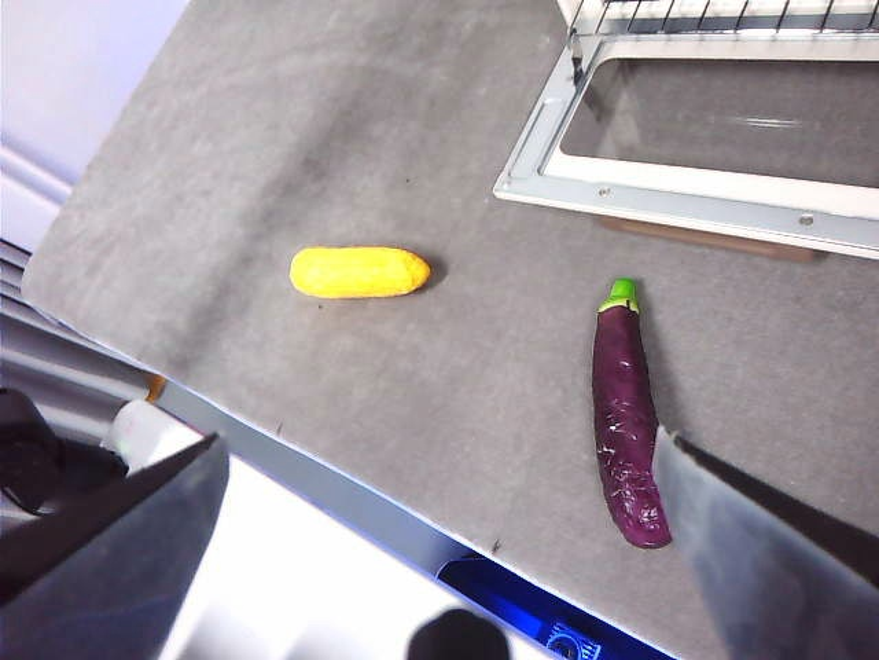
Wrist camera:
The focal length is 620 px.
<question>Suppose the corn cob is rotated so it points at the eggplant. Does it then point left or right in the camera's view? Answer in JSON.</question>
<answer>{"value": "right"}</answer>
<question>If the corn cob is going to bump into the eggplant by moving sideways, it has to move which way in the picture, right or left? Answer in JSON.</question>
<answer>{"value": "right"}</answer>
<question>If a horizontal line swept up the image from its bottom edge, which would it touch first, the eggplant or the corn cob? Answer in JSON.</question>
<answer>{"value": "the eggplant"}</answer>
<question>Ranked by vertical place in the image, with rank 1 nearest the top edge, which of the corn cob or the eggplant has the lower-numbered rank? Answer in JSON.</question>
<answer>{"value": "the corn cob"}</answer>
